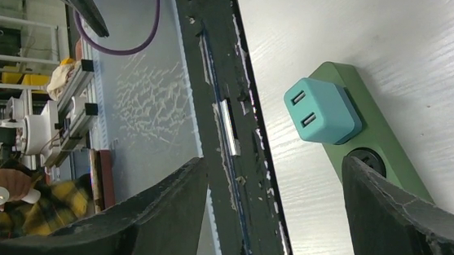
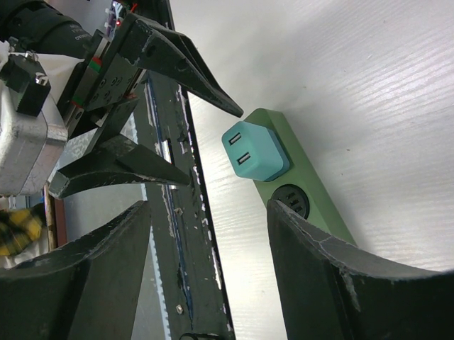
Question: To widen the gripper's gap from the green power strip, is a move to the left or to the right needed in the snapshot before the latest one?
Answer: left

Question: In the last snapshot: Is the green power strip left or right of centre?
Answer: right

